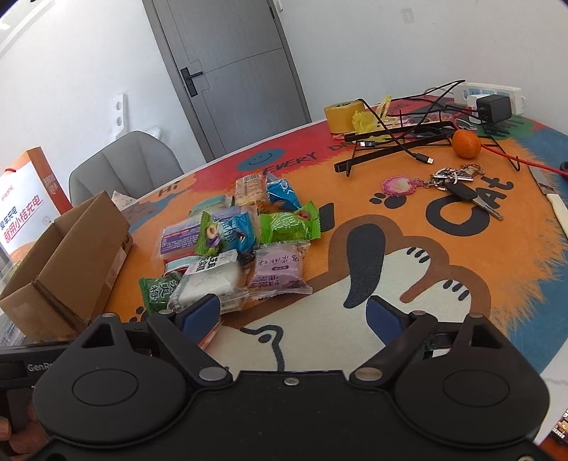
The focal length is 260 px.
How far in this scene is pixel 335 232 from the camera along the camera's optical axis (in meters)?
0.25

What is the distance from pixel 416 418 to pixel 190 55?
6.711 ft

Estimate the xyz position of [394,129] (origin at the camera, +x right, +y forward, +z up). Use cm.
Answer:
(16.7, 38.5, 17.0)

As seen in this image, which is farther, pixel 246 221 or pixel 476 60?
pixel 476 60

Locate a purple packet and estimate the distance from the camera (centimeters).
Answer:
(277, 271), 19.7 centimeters

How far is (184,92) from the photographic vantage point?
1.58 meters

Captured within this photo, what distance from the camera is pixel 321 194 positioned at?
0.31 meters

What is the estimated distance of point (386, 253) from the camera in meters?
0.21

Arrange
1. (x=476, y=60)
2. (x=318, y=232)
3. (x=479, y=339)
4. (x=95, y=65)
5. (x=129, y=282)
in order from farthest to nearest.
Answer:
(x=95, y=65) > (x=476, y=60) > (x=129, y=282) > (x=318, y=232) > (x=479, y=339)

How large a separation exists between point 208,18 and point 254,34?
359 millimetres

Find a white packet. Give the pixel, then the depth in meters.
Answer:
(209, 284), 0.197 meters

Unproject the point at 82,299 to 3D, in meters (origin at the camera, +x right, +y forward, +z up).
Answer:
(-0.229, 0.216, -0.072)

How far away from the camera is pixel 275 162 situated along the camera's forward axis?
1.456ft

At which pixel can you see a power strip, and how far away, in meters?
[493,94], 0.324 meters

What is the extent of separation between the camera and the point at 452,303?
0.15 m

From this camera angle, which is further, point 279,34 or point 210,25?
point 279,34

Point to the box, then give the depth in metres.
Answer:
[71, 270], 0.215 metres

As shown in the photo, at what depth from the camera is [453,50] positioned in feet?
1.55

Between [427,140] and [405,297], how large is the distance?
0.883 ft

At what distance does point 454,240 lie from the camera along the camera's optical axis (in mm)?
196

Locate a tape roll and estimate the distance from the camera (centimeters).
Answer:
(343, 114), 44.5 centimeters

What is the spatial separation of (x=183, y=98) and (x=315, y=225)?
6.036 ft

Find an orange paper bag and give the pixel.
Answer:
(25, 213)
